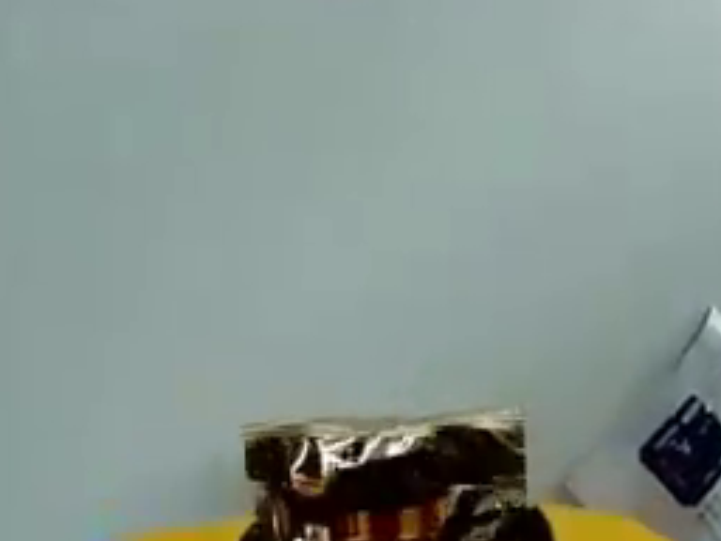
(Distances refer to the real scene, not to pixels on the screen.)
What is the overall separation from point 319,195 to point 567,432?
0.279 feet

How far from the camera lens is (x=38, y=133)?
0.523 feet

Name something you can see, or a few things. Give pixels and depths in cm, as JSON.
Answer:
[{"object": "white round table", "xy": [161, 133], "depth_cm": 15.6}, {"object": "gold foil sachet", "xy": [390, 539], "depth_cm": 10.3}, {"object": "blue label", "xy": [702, 452], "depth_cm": 12.9}]

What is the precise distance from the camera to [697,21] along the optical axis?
0.510ft

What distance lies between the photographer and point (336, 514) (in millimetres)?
106

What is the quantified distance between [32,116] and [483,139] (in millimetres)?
136

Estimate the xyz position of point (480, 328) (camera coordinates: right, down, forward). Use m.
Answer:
(0.029, 0.014, 0.140)

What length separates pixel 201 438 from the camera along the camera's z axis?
0.14 m

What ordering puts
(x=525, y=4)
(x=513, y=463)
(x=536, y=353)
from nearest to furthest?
(x=513, y=463)
(x=536, y=353)
(x=525, y=4)

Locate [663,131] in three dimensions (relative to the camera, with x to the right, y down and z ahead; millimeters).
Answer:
(85, -38, 148)

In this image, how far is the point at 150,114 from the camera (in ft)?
0.52

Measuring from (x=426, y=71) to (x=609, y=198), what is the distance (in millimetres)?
60

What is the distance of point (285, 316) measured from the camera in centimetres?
14.4

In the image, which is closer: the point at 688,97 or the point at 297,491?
the point at 297,491

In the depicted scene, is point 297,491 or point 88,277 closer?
point 297,491

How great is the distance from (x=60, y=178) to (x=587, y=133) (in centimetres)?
14.9

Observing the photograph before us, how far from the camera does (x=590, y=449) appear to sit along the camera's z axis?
132mm

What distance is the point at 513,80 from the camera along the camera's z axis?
0.503ft
